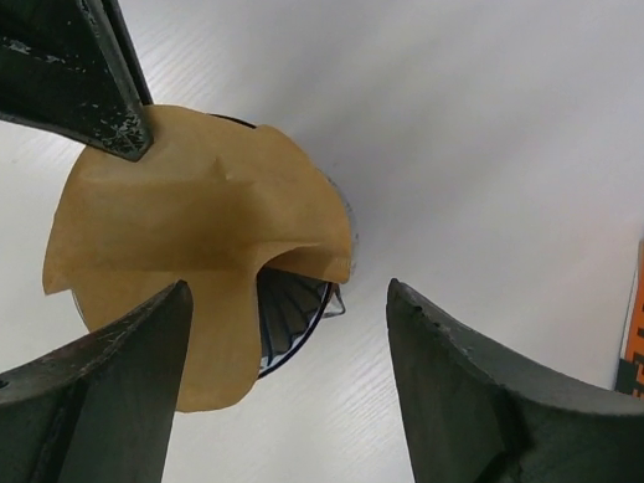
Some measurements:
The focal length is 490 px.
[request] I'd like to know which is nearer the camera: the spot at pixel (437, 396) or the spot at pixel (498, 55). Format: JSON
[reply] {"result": "spot at pixel (437, 396)"}
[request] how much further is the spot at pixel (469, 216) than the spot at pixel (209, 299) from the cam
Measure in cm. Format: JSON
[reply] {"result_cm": 14.2}
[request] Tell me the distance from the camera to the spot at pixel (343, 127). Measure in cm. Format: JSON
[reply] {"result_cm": 31.5}
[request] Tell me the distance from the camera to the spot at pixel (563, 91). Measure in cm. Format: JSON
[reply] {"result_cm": 30.7}
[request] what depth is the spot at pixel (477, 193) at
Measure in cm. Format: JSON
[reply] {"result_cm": 31.3}
